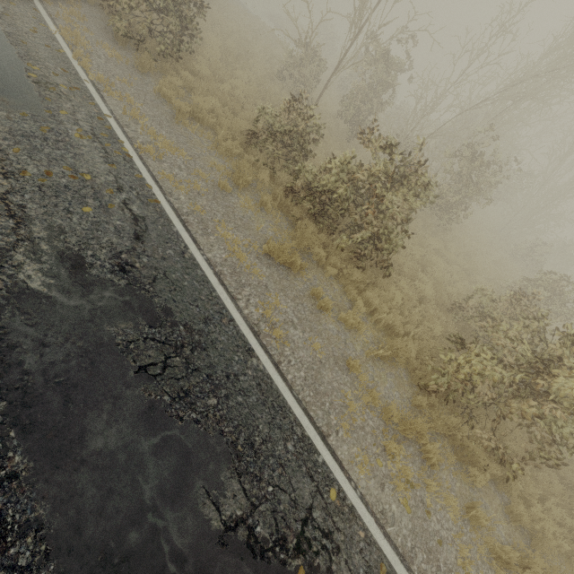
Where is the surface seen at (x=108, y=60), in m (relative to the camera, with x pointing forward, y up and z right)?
(8.83, 6.97, -5.48)

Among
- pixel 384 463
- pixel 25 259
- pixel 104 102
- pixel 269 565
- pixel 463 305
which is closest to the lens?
pixel 269 565

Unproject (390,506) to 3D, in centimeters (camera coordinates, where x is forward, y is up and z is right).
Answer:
(479, -366, 173)

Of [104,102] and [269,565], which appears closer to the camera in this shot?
[269,565]

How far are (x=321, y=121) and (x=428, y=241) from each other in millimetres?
9043

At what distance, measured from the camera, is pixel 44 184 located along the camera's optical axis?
15.9 feet

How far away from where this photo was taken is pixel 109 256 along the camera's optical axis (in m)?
4.68

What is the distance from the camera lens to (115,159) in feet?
20.2

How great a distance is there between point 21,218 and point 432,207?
1523cm

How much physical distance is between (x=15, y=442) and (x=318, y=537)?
12.3 ft

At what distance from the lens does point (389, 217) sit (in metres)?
7.89

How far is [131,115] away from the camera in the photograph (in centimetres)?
762

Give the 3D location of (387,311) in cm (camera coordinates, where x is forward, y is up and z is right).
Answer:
(805, -69, 283)

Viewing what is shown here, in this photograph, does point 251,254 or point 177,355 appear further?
point 251,254

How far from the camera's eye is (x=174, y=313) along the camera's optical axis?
468cm

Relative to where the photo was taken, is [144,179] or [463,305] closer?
[144,179]

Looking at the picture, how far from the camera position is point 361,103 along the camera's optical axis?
14.9 m

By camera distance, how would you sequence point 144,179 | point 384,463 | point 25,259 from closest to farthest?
point 25,259, point 384,463, point 144,179

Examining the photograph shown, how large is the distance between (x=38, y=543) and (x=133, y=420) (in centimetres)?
121

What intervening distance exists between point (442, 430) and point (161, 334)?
6361mm

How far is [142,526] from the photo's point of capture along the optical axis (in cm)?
301

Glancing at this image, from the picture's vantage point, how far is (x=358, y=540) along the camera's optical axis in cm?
407

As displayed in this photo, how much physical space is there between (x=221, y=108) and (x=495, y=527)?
1386 cm
